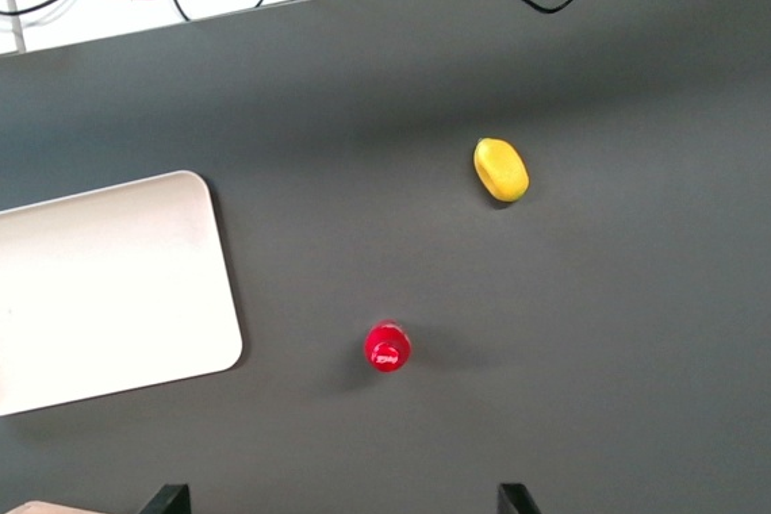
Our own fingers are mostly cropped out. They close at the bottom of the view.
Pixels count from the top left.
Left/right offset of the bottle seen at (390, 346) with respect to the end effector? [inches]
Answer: 1.0 inches to the right, roughly.
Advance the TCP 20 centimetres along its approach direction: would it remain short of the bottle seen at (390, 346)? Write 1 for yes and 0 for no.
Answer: 1
